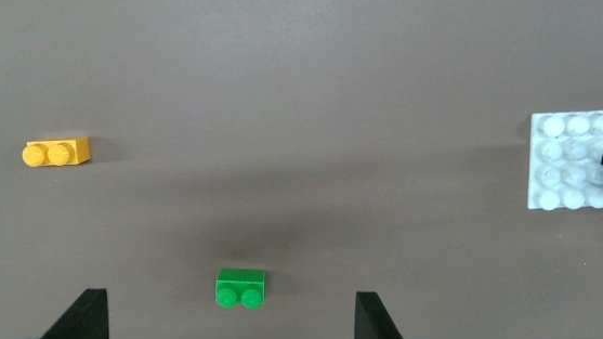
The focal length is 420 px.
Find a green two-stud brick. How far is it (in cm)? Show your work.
Position in the image: (238, 285)
Edge pixels: (215, 288), (264, 288)
Apparent size = 264 - 215 = 49 px
Physical size ≈ 6.2 cm
Depth = focal length × physical size / apparent size = 420 × 6.2 / 49 = 53.1 cm
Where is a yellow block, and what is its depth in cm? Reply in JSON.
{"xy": [48, 152], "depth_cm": 51.1}
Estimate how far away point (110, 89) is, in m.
0.544
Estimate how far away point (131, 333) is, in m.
0.595
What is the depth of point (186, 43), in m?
0.534
